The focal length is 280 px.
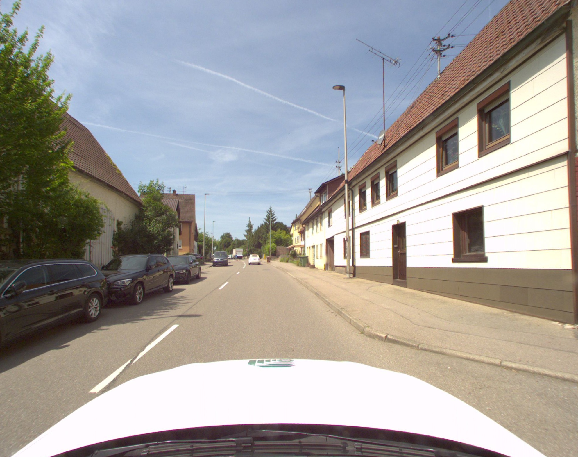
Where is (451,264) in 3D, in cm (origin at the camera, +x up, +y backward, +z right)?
(-99, -793, 435)

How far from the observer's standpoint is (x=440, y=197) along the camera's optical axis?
27.8ft

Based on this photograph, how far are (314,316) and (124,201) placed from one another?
17342mm

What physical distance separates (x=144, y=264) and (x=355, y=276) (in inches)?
395

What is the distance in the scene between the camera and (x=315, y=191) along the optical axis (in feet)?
86.8

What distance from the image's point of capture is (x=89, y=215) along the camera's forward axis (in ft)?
33.0

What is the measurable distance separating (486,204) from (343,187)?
31.6ft

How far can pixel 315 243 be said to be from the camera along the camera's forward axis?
25789 mm

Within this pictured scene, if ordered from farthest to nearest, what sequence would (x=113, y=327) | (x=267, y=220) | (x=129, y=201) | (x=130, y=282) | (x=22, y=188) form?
(x=267, y=220) → (x=129, y=201) → (x=22, y=188) → (x=130, y=282) → (x=113, y=327)

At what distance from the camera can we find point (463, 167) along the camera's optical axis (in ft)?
25.5

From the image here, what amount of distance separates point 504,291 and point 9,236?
49.1 ft

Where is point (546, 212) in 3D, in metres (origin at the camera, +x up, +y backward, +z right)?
(0.25, -5.61, 4.69)

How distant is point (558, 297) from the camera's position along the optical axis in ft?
17.3

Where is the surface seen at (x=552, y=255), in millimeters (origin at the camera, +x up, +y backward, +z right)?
(-497, -5448, 4711)

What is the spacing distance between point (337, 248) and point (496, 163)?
11742 millimetres

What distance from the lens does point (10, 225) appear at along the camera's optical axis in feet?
29.5

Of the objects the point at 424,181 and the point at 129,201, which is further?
the point at 129,201

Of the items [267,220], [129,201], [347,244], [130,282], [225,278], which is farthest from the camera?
[267,220]

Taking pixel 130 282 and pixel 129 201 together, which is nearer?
pixel 130 282

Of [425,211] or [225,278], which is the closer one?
[425,211]

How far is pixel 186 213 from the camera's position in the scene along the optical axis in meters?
47.6

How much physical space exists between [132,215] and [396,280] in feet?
60.7

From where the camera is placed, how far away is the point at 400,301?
765cm
